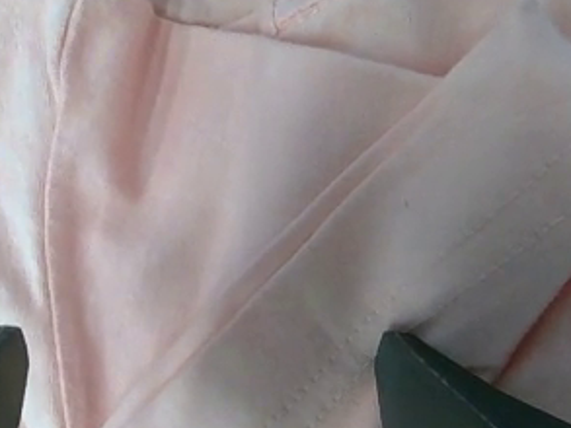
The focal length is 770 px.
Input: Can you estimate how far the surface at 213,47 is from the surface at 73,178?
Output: 43 millimetres
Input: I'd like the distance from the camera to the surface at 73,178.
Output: 170 millimetres
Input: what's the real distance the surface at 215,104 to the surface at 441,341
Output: 67 millimetres
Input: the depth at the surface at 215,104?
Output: 163 millimetres
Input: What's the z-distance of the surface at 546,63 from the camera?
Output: 131 millimetres
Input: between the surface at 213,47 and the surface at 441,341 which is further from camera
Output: the surface at 213,47
